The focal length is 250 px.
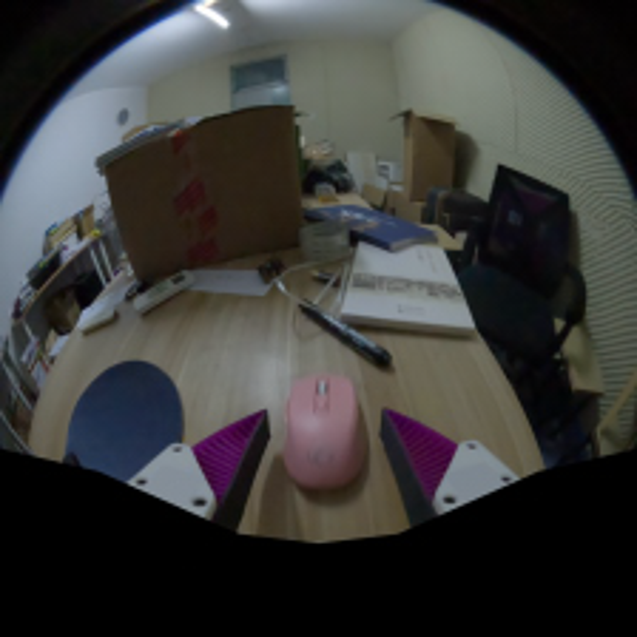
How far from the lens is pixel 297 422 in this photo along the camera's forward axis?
0.588 feet

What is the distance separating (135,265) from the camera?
0.44 meters

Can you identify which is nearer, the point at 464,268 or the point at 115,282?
the point at 115,282

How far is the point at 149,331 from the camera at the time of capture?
13.15 inches

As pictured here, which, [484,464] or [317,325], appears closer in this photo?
[484,464]

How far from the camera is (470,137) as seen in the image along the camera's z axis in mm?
1270

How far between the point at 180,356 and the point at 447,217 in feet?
5.42

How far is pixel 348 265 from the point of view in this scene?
42.6 cm

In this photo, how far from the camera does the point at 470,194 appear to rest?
140.0 cm

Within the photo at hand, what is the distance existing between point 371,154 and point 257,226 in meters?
3.14

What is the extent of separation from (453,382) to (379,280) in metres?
0.19

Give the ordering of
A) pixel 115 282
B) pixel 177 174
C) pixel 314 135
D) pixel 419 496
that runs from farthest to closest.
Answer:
pixel 314 135 > pixel 115 282 > pixel 177 174 > pixel 419 496

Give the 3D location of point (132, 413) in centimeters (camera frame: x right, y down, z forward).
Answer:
(-21.8, 11.2, 21.0)

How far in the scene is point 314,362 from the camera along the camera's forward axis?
0.888 ft

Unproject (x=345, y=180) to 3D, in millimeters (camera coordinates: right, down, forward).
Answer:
(117, -602, 972)

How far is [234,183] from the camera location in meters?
0.40

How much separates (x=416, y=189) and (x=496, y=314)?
57.96 inches

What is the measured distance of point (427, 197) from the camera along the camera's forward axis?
1.53 m

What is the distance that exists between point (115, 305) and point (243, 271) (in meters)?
0.32

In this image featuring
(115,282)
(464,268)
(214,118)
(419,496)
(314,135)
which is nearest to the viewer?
(419,496)

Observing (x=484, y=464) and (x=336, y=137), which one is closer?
(x=484, y=464)

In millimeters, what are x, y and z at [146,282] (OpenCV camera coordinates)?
(-381, -77, 448)

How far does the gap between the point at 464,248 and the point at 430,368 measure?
1.03 meters
